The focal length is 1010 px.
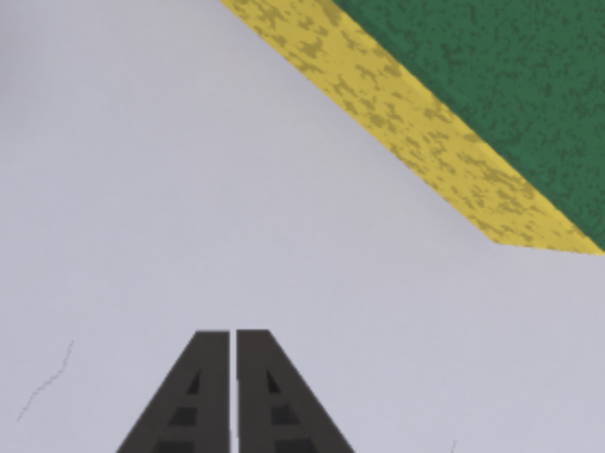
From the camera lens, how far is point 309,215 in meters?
0.184

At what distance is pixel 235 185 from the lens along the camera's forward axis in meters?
0.177

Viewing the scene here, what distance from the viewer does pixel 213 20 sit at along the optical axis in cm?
17.4

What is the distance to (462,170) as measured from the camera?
17.6 cm

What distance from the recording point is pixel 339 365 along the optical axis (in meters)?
0.189

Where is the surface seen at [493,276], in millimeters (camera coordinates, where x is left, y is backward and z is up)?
(-37, -203, -10)

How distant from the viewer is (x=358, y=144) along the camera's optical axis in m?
0.188

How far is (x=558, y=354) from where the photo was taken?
0.693ft

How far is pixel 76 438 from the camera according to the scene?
0.167m

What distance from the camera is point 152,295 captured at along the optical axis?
6.76 inches
